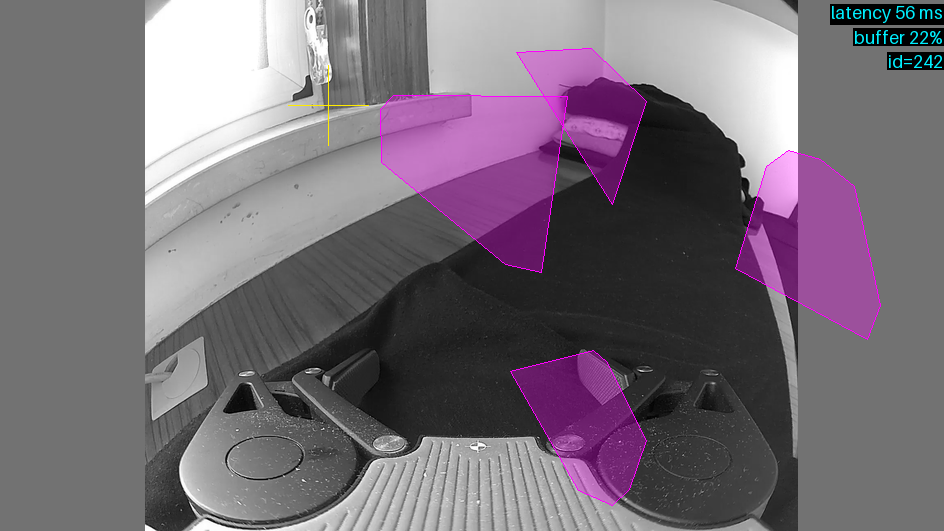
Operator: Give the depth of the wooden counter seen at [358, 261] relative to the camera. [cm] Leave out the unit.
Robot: 24.2
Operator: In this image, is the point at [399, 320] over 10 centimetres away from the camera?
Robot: Yes.
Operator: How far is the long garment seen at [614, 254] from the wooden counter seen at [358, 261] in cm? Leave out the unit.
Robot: 21.4
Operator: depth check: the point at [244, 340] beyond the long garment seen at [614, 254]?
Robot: No.
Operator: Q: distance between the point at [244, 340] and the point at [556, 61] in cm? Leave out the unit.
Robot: 60.9
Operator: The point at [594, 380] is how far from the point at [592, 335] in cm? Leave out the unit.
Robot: 5.6
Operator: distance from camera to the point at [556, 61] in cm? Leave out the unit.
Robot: 44.8
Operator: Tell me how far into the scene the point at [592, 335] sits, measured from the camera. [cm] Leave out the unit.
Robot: 16.9
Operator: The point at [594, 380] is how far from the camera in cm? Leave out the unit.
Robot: 11.7
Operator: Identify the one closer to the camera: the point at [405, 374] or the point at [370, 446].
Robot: point at [370, 446]
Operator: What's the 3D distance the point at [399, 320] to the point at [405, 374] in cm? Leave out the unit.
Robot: 3.1
